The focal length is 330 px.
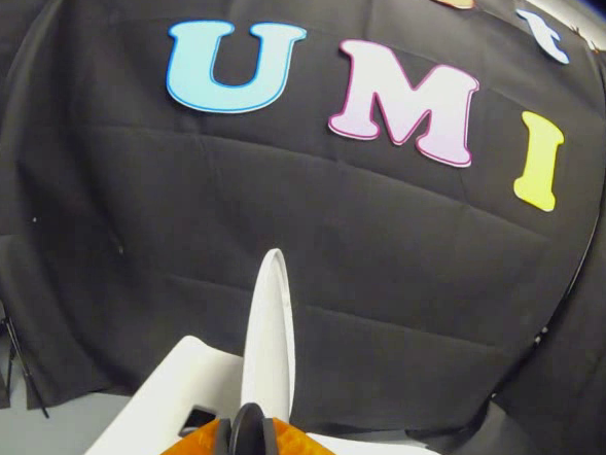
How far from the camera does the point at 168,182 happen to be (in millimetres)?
794

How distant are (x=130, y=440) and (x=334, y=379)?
0.785m

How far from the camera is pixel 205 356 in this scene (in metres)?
0.514

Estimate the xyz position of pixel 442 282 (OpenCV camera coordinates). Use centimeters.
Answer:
(39.4, 15.7, 85.2)

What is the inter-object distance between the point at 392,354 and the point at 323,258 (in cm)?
41.3

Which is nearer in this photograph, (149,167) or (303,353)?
(149,167)

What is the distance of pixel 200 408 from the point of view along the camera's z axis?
0.379 metres

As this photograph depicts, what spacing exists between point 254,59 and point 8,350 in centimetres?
167.9

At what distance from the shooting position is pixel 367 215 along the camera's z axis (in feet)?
2.673

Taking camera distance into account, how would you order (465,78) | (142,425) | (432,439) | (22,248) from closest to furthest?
(142,425) < (465,78) < (22,248) < (432,439)

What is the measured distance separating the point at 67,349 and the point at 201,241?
804mm

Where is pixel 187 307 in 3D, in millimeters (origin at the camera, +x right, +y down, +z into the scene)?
(-328, 258, 882)

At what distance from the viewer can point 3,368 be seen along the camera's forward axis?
0.969 meters

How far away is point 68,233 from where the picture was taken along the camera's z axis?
822 millimetres

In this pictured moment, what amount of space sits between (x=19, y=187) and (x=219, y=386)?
3.226 ft

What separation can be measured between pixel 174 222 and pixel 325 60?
62.4 cm

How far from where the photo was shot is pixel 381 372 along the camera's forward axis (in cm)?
92.8

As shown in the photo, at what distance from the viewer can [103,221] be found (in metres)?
0.818

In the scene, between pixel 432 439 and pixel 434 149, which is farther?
pixel 432 439

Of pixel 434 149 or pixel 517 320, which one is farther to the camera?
pixel 517 320

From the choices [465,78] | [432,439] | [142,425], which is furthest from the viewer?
[432,439]

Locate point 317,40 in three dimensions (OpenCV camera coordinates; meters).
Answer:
(0.061, -0.553, 0.713)

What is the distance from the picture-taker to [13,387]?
98.1cm
